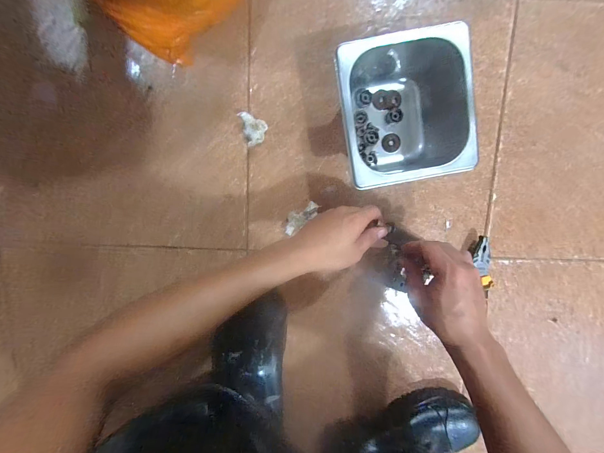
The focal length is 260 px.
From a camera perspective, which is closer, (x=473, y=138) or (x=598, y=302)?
(x=473, y=138)

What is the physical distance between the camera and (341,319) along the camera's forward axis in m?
0.461

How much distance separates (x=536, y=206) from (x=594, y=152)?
122 millimetres

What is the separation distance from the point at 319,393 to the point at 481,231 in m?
0.402

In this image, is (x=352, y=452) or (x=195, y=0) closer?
(x=195, y=0)

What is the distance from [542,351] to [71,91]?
0.905 metres

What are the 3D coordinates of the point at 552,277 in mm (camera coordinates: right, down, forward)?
(441, 90, 452)

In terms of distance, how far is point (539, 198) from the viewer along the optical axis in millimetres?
430

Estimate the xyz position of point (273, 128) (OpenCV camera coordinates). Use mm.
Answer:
(-45, -153, 402)

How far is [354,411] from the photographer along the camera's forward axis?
462mm

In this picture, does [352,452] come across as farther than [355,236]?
Yes

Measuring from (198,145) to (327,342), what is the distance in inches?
15.80

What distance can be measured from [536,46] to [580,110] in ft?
0.415

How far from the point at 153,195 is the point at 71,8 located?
27.4cm

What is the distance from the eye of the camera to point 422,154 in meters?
0.400

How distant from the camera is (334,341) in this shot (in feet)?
1.534

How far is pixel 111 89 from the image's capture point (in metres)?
0.386

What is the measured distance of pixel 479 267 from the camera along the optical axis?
0.424m

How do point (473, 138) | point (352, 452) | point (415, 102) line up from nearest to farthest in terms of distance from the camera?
point (473, 138) → point (415, 102) → point (352, 452)

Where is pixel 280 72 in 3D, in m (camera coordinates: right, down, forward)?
(-0.033, -0.235, 0.392)

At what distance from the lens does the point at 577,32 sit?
1.296 feet

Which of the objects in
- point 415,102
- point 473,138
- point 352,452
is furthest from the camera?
point 352,452

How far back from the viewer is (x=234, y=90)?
39.2 centimetres
